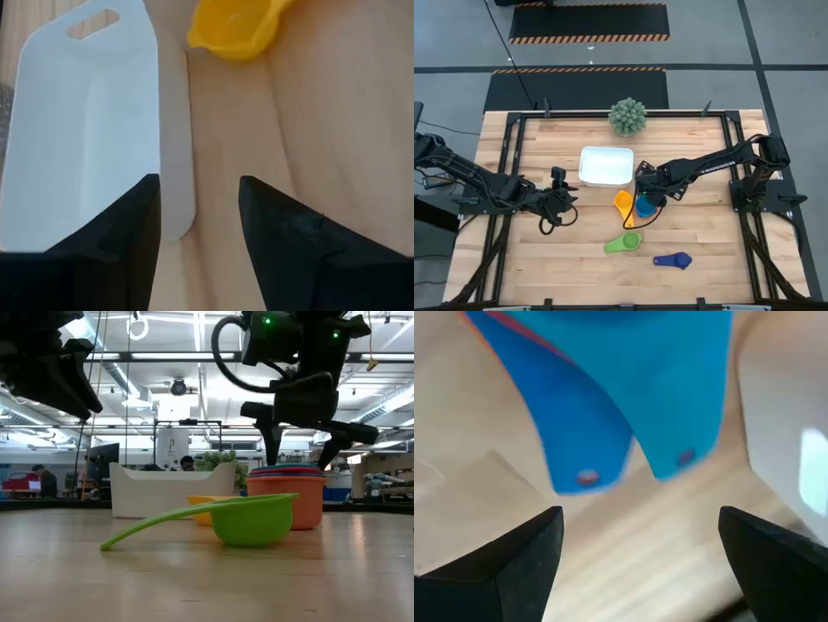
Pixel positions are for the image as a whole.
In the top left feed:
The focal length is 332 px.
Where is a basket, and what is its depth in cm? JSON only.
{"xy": [83, 124], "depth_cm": 33.7}
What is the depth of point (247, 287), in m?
0.214
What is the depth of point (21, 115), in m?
0.289
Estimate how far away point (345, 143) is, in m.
0.209
